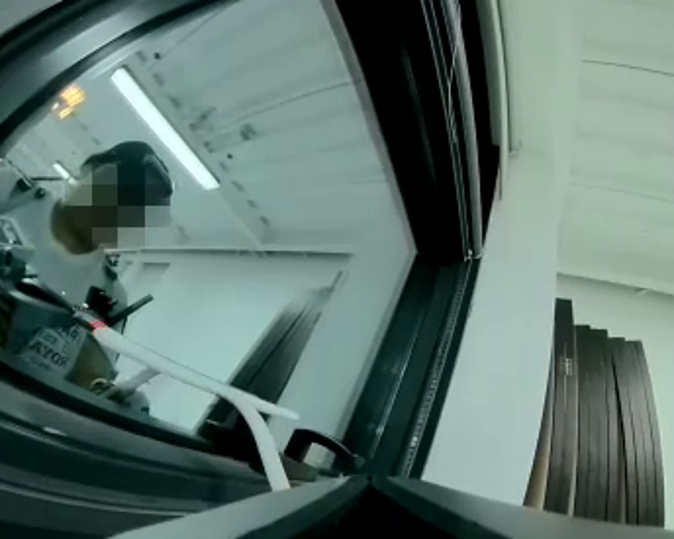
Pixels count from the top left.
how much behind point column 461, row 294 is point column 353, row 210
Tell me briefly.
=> The difference in camera distance, point column 353, row 210 minus point column 461, row 294, is 1.630 metres.
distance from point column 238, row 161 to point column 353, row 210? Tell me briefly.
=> Straight-line distance, point column 238, row 161 to point column 353, row 210: 1.063 metres.
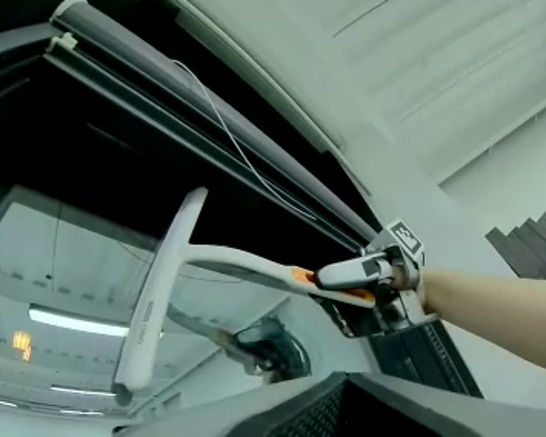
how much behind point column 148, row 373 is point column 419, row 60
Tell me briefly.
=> The difference in camera distance, point column 419, row 60 minus point column 148, row 373, is 1.105 metres.
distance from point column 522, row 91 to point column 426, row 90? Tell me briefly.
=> Straight-line distance, point column 522, row 91 to point column 426, row 90: 1.087 metres.
